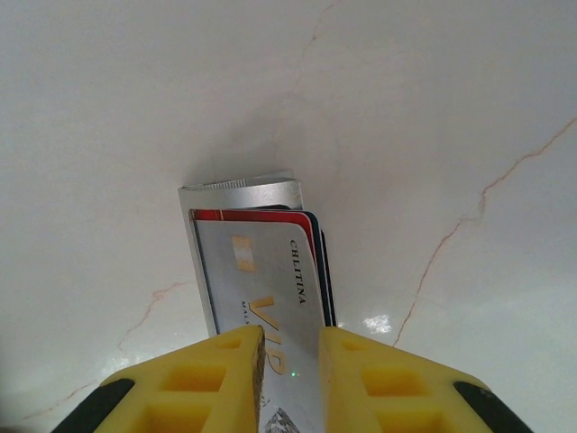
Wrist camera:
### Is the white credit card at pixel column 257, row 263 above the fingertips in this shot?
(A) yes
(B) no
(A)

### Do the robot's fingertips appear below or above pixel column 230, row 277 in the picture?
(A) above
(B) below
(B)

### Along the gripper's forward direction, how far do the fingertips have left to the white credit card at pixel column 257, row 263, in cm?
2.1 centimeters

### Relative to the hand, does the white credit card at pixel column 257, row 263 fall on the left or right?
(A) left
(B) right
(A)

